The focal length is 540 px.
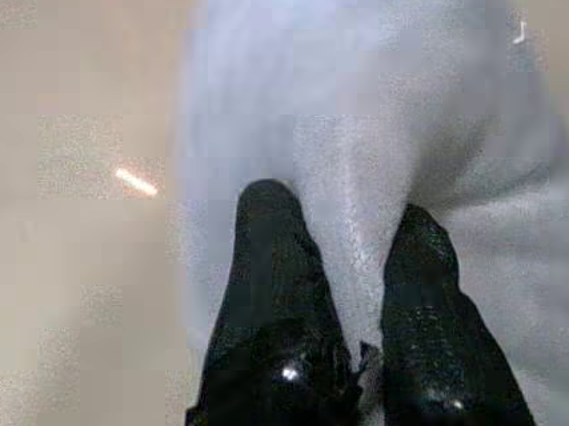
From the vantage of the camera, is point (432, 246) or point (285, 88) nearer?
point (432, 246)

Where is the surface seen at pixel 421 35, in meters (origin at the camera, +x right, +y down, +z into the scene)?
(0.026, -0.034, 0.101)

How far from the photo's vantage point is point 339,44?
0.324ft

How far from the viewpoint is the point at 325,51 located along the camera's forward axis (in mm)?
100

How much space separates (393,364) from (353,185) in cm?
2.3

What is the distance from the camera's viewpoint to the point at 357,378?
0.203ft

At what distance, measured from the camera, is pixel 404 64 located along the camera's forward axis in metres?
0.094

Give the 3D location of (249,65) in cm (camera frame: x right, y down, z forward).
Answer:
(-0.8, -3.4, 12.4)

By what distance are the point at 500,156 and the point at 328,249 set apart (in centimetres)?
6.0

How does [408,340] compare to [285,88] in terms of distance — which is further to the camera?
[285,88]

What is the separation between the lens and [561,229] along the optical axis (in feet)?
0.399

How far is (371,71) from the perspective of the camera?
0.090 metres

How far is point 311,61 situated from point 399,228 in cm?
4.4

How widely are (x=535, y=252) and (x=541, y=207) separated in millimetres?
11

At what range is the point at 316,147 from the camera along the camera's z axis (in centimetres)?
7.9

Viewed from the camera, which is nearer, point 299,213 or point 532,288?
point 299,213

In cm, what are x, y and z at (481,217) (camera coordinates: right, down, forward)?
(4.0, 0.1, 11.0)

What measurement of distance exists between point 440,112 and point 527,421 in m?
0.052

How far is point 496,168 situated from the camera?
0.364ft

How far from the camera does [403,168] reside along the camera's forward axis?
0.078m

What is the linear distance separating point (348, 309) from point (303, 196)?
0.058ft
